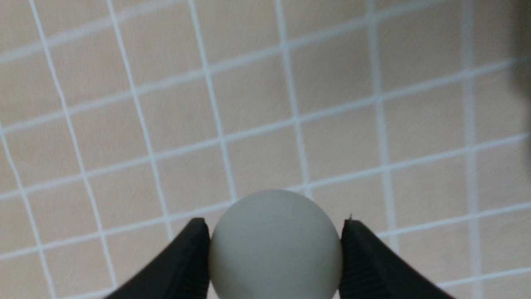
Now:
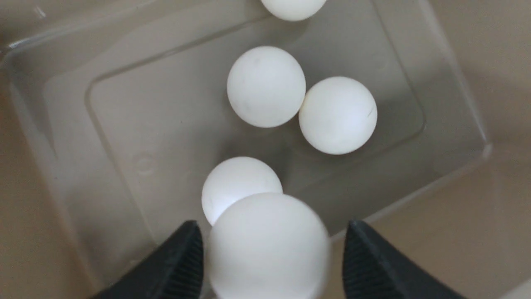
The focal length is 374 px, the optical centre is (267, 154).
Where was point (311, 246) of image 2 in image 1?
moved
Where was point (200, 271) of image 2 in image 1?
on the gripper
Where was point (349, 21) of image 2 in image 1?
out of view
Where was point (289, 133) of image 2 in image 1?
out of view
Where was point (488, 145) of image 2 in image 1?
out of view
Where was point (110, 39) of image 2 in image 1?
out of view
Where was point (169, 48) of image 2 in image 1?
out of view
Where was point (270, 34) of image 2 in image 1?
out of view
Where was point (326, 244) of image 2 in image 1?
moved
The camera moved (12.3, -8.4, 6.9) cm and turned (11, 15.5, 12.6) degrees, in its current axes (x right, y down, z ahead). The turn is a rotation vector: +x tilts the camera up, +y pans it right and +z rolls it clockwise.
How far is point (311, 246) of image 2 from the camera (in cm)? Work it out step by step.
Match in image 1: it moved, so can't triangulate
Depth by eye ≈ 10.1 cm
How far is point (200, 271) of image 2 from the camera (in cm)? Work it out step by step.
Match in image 1: it moves with the camera, so can't triangulate
Depth by eye ≈ 10.9 cm
